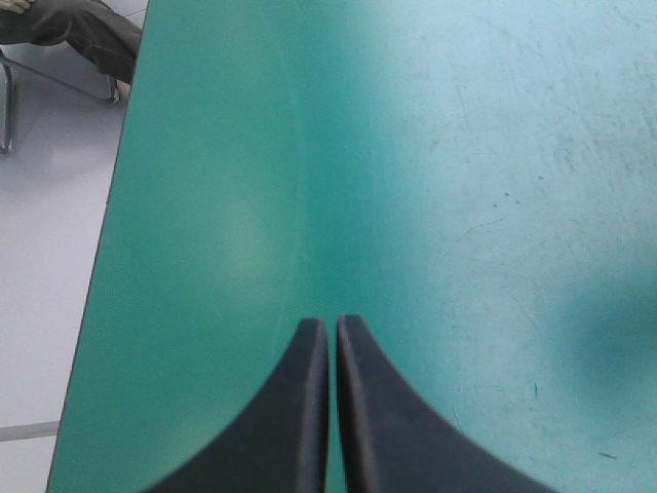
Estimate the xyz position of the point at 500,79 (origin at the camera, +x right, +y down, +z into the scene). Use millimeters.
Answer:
(160, -129, 465)

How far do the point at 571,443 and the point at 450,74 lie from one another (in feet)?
1.063

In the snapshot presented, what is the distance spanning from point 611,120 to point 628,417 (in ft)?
0.760

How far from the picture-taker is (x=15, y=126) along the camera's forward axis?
78.13 inches

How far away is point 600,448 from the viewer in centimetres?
31.1

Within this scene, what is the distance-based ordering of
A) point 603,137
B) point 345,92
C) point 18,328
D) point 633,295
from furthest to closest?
point 18,328
point 345,92
point 603,137
point 633,295

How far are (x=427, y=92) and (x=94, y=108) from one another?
5.777 ft

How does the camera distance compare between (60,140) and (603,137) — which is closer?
(603,137)

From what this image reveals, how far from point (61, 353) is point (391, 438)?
1619 millimetres

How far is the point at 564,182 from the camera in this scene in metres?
0.401

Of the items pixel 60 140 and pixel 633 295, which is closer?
pixel 633 295

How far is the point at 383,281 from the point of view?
39.7 centimetres

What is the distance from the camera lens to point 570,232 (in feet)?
1.247

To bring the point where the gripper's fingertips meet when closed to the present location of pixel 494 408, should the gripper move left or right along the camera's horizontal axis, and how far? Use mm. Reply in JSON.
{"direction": "right", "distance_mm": 110}

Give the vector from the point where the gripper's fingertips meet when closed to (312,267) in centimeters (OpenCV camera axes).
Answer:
(-1.1, 0.7, 29.9)

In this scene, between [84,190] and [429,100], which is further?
[84,190]

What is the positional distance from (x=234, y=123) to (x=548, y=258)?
1.056 feet

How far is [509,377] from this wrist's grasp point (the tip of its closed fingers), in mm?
264

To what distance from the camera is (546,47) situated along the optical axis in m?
0.470

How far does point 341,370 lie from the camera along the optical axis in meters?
0.097

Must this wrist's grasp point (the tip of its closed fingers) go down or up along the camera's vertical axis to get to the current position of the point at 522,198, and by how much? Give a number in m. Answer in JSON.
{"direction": "up", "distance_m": 0.049}

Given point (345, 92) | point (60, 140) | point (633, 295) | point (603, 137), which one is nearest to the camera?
point (633, 295)

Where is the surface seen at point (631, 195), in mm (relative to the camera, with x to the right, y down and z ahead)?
(229, -19, 382)

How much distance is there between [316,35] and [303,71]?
52 mm

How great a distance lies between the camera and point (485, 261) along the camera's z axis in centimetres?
38.5

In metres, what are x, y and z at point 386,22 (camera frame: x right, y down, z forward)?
(0.065, -0.211, 0.539)

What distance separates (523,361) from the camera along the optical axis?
345 mm
